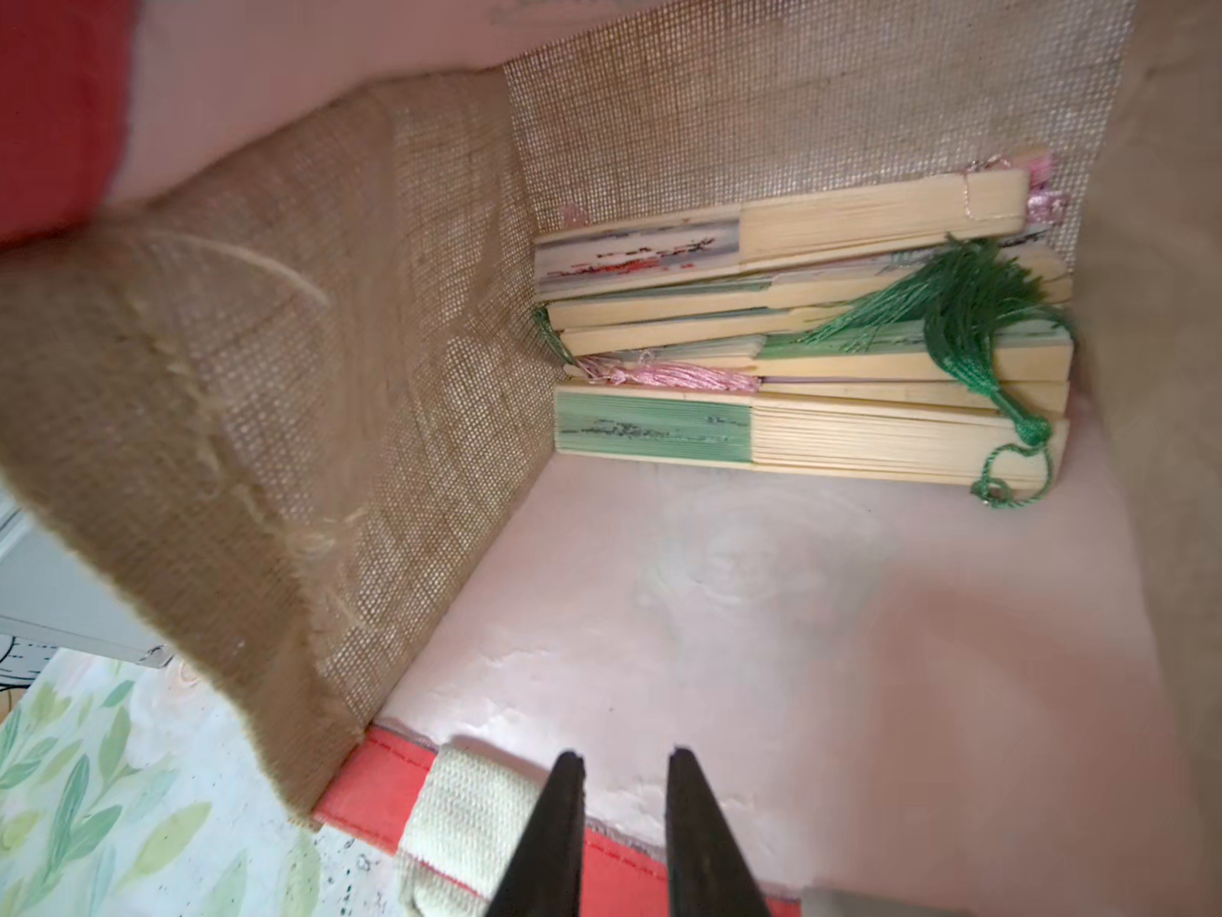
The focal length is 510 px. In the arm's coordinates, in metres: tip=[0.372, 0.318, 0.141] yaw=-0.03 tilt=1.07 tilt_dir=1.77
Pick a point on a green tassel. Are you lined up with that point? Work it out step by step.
Green tassel: pixel (969, 294)
Spot straight below the gripper: (751, 798)
Error right in the image: about 0.106 m
Error up in the image: about 0.139 m
Image right, in the arm's axes = (cos(yaw), sin(yaw)) = (cos(-0.03), sin(-0.03)) = (1.000, -0.030)
Image up, in the arm's axes = (-sin(yaw), cos(yaw)) = (0.030, 1.000)
Move = error right * image right + error up * image up = 0.106 * (1.000, -0.030) + 0.139 * (0.030, 1.000) = (0.110, 0.136) m
Target = tip + move = (0.372, 0.318) + (0.110, 0.136) = (0.482, 0.454) m
Distance to move = sqrt(0.110^2 + 0.136^2) = 0.175 m
Lined up (within 0.02 m)? 0.175 >= 0.02, so no
